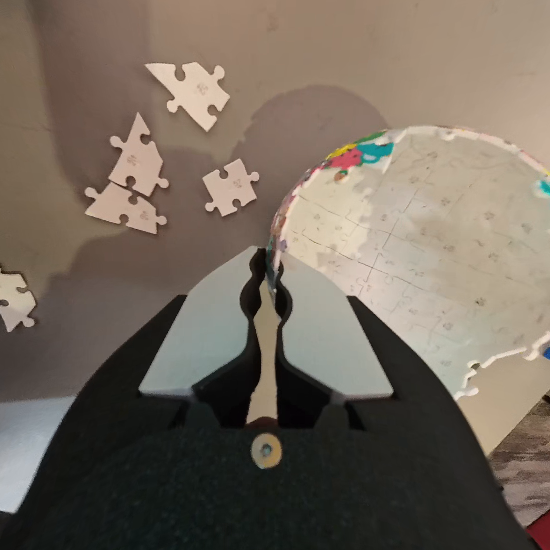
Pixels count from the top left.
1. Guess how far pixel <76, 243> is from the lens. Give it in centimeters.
The camera is 16.1 centimeters from pixel <76, 243>.
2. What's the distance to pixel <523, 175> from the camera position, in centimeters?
Maybe 9.5 centimeters.
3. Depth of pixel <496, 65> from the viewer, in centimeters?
It's roughly 17.0 centimeters from the lens.
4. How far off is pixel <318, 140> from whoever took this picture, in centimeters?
16.7 centimeters.
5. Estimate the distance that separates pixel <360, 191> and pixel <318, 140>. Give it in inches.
About 1.8 inches, straight-line.
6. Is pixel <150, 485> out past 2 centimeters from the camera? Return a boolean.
true
